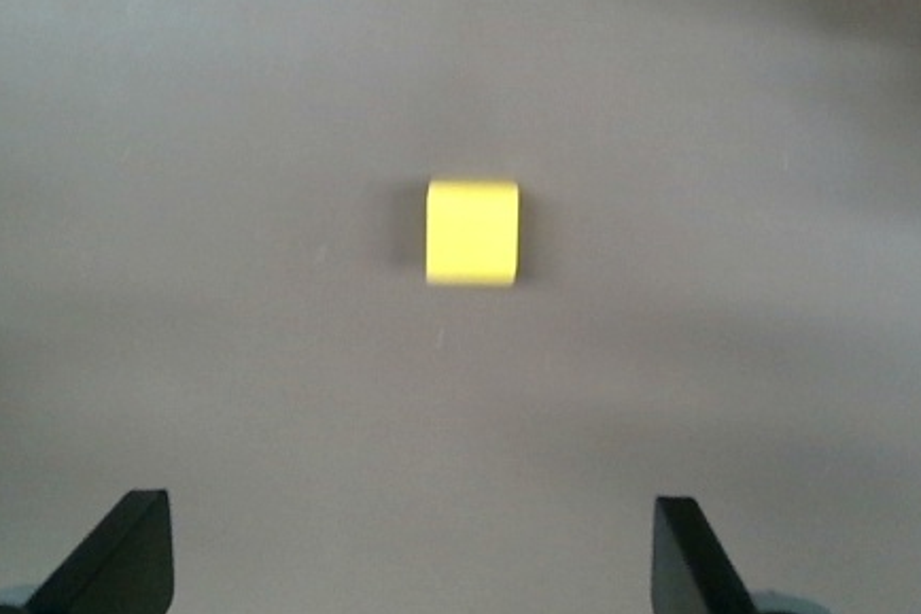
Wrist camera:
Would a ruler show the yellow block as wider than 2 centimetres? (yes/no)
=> Yes.
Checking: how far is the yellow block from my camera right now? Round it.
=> Approximately 44 centimetres.
